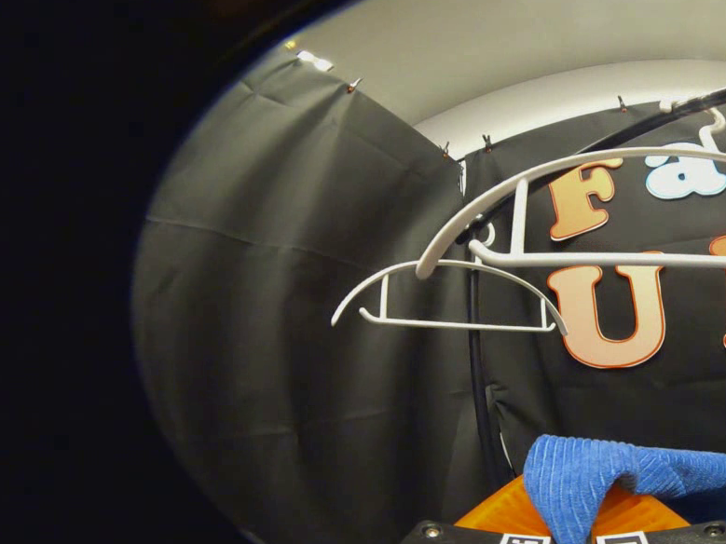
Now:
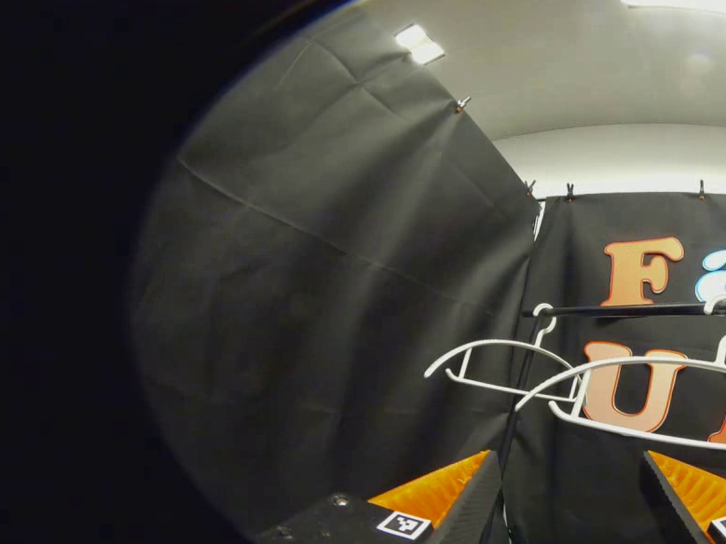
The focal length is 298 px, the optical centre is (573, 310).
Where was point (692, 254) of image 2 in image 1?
[632, 157]
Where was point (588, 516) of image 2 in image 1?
hidden
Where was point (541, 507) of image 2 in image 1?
hidden
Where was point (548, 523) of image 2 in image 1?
hidden
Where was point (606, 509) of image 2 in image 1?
hidden
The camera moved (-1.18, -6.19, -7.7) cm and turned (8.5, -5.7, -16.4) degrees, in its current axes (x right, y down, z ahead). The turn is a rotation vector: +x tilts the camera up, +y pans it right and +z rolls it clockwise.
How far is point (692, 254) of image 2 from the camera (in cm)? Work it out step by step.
In image 1: (632, 157)
Lens distortion: too large to triangulate
Depth ≈ 64.0 cm
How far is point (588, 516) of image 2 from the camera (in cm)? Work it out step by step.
In image 1: hidden, so can't triangulate
Depth ≈ 50.0 cm
